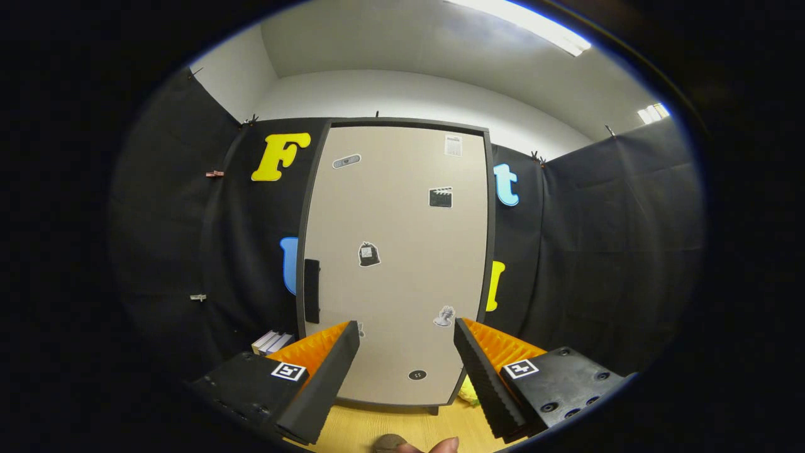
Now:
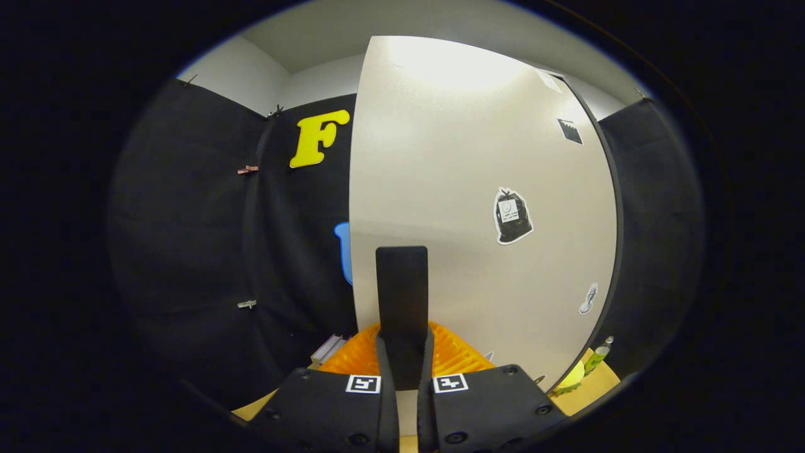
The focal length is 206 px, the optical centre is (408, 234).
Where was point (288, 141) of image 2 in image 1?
[254, 154]
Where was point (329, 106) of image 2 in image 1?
[296, 126]
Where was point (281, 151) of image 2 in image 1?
[246, 162]
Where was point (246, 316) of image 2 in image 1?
[196, 308]
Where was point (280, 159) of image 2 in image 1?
[244, 169]
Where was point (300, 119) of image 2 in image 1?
[269, 134]
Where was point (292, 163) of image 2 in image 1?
[253, 176]
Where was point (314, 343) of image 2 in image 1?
[253, 337]
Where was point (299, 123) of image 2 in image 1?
[267, 138]
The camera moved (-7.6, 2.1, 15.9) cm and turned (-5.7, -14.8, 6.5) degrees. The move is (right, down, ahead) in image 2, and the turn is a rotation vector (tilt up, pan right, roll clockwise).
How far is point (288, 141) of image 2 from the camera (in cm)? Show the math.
In image 1: (254, 154)
Lens distortion: too large to triangulate
Depth by eye ≈ 72.6 cm
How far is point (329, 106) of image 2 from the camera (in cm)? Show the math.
In image 1: (296, 126)
Lens distortion: too large to triangulate
Depth by eye ≈ 72.0 cm
